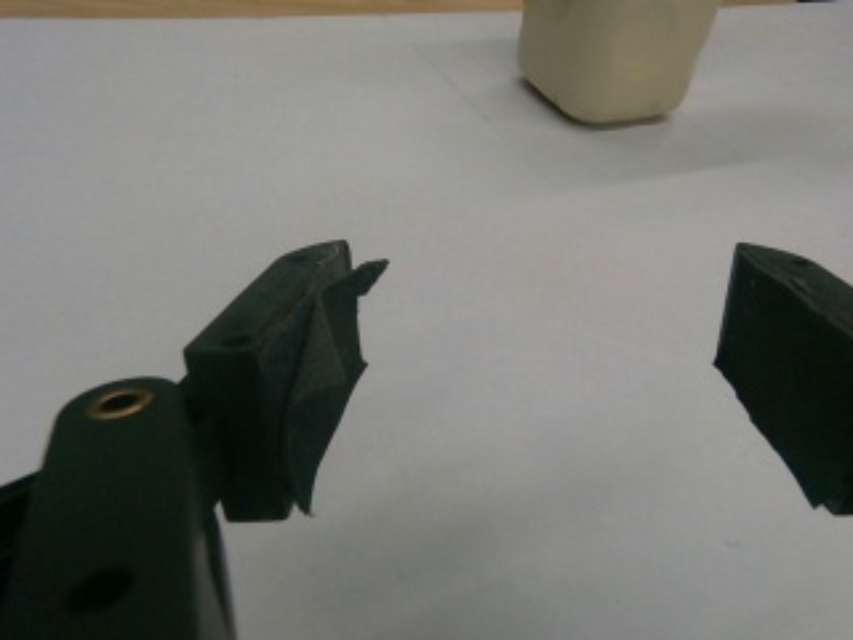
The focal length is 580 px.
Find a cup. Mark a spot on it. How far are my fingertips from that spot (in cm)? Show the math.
Where the fingertips would meet: at (537, 295), depth ~ 10.8 cm
Cup: at (614, 62), depth ~ 28.5 cm
Forward = object depth - fingertip depth = 28.5 - 10.8 = 17.7 cm
Right of the fingertips ~ 4.6 cm
Down from the fingertips ~ -12.3 cm
Total distance = sqrt(forward**2 + right**2 + down**2) = sqrt(17.7**2 + 4.6**2 + (-12.3)**2) = 22.0 cm
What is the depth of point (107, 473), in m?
0.060
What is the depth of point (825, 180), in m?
0.315
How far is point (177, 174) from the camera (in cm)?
23.4
